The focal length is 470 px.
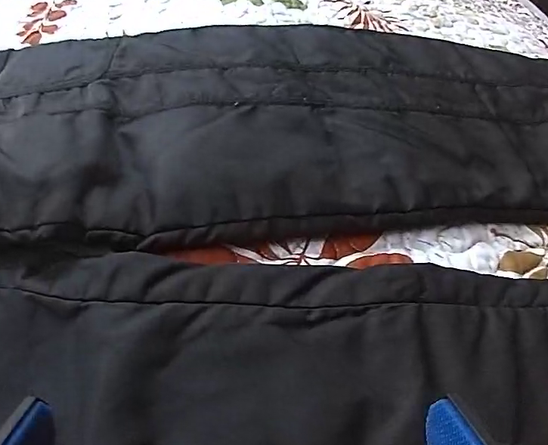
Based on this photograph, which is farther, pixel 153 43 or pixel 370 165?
pixel 153 43

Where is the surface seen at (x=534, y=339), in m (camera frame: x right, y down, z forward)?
(0.131, 0.055, 0.199)

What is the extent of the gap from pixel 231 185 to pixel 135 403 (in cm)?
11.7

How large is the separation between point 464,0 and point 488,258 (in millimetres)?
441

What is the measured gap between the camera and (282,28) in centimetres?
34.6

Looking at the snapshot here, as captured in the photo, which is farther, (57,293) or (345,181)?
(345,181)

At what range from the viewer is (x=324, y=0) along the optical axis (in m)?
0.44

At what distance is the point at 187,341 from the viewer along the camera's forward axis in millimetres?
179

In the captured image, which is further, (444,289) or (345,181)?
(345,181)

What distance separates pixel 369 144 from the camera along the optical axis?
0.27 meters

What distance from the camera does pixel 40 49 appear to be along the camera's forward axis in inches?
12.50

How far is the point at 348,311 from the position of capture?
0.20m

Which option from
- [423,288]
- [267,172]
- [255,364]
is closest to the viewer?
[255,364]

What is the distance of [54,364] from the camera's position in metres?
0.16

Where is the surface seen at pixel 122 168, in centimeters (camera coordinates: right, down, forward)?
(-7.8, -2.9, 22.9)

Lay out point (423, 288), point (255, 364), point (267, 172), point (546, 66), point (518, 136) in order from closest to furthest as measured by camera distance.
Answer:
1. point (255, 364)
2. point (423, 288)
3. point (267, 172)
4. point (518, 136)
5. point (546, 66)

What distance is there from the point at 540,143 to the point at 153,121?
0.27 metres

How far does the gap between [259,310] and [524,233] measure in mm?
182

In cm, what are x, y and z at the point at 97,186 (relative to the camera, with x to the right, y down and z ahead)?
(-8.6, -1.9, 21.7)

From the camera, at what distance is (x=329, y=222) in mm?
237

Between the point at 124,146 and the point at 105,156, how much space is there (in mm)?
14

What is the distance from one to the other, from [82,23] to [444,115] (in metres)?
0.33

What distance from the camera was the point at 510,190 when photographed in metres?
0.27
